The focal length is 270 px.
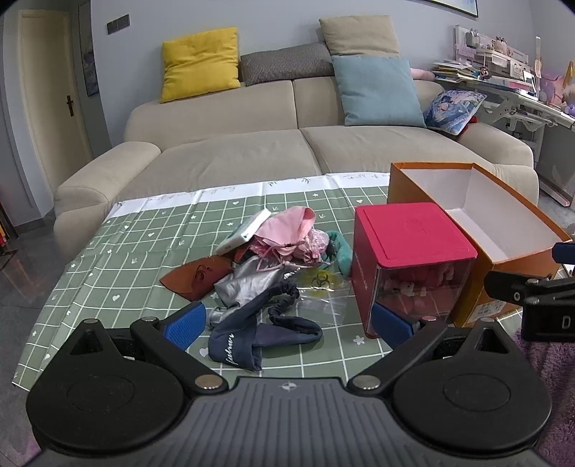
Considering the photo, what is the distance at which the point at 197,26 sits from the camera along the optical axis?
1094 millimetres

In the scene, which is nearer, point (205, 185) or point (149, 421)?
point (149, 421)

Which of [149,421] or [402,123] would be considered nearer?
[149,421]

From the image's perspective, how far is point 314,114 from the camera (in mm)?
1237

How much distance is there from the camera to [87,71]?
1.745m

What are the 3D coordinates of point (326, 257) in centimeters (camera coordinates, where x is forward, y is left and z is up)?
(40.8, -5.8, -2.7)

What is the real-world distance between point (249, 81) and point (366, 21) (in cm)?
75.7

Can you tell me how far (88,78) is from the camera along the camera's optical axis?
1.793 m

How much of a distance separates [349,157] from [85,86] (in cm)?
290.7

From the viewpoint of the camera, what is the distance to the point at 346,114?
1.136 meters

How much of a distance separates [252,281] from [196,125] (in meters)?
1.166

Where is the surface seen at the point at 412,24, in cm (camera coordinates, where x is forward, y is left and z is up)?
(111.5, -76.0, 132.7)

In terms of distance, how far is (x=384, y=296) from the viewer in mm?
257

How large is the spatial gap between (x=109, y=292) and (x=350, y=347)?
0.398m

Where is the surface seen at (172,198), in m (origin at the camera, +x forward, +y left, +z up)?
(0.668, 0.313, 0.110)

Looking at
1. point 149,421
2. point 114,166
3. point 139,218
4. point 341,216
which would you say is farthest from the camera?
point 114,166

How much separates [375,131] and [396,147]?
0.599 feet

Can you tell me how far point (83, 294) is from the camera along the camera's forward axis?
0.377 m

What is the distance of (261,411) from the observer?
49 mm

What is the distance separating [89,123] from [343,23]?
2.676 m

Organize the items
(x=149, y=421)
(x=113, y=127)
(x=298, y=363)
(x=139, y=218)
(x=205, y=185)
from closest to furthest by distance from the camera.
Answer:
(x=149, y=421) → (x=298, y=363) → (x=139, y=218) → (x=205, y=185) → (x=113, y=127)

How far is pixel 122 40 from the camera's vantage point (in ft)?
3.446

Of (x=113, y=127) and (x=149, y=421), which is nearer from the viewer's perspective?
(x=149, y=421)
